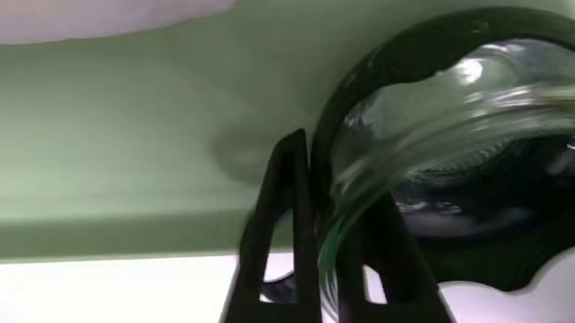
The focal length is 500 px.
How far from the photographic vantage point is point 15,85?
0.126m

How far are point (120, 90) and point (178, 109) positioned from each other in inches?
0.61

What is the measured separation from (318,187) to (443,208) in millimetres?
34

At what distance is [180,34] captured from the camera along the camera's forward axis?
11.7cm

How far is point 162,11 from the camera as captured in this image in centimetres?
8.5

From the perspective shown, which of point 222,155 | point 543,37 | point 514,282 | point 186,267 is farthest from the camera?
point 186,267

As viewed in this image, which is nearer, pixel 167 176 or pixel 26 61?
pixel 26 61

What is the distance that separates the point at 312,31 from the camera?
0.117 m

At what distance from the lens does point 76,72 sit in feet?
0.406

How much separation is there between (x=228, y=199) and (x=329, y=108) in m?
0.049

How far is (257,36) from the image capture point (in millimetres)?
118

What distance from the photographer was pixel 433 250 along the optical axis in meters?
0.120

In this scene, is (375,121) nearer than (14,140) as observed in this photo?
Yes

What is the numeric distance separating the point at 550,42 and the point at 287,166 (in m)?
0.055

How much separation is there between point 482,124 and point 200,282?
0.138 m

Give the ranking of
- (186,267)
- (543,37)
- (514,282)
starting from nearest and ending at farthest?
(543,37) → (514,282) → (186,267)

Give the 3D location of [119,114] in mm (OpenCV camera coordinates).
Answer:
(-46, -13, 133)

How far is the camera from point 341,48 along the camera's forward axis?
4.73 inches

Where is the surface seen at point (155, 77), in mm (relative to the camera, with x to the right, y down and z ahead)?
(-34, -21, 125)

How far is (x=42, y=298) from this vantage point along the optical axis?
198mm

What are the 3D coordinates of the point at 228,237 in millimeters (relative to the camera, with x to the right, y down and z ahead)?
(-19, 24, 157)

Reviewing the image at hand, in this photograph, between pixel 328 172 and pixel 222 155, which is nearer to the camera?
pixel 328 172

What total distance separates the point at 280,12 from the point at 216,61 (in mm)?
20
